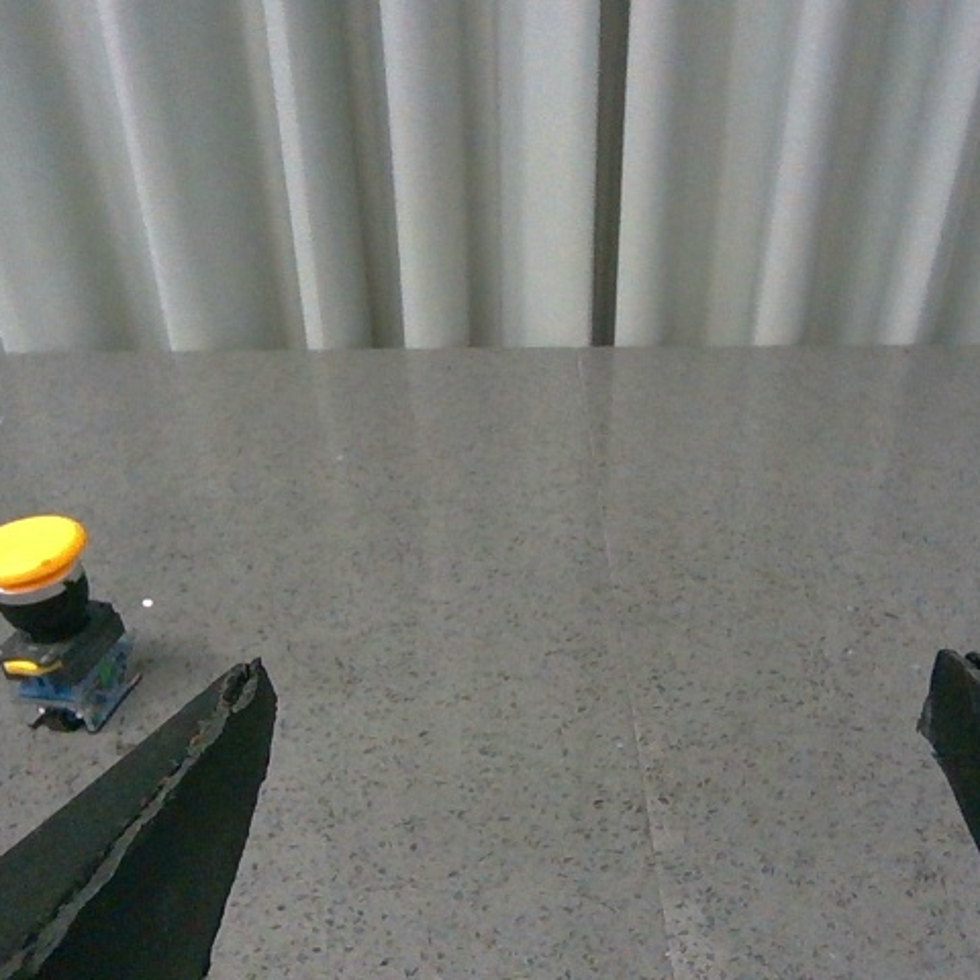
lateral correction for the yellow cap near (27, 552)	Left.
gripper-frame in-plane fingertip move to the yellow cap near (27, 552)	Left 178 millimeters / down 88 millimeters.
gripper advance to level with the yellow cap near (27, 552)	159 millimeters.
